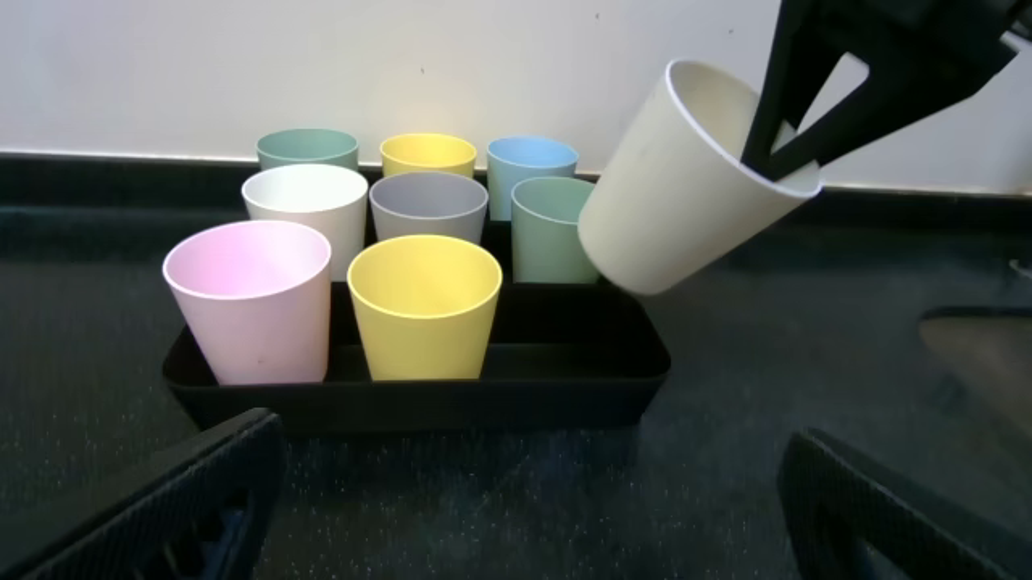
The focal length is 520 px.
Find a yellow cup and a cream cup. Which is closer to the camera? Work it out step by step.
Yellow cup: at (424, 303), depth ~ 31.4 cm
Cream cup: at (684, 186), depth ~ 19.3 cm
Compare the depths: 19.3 < 31.4
Answer: cream cup
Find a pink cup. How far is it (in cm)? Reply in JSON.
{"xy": [249, 298], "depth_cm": 23.1}
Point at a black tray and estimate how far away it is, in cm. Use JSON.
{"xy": [420, 397], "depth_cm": 27.0}
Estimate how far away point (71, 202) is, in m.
0.49
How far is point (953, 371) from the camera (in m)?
0.39
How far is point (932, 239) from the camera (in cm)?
59.8
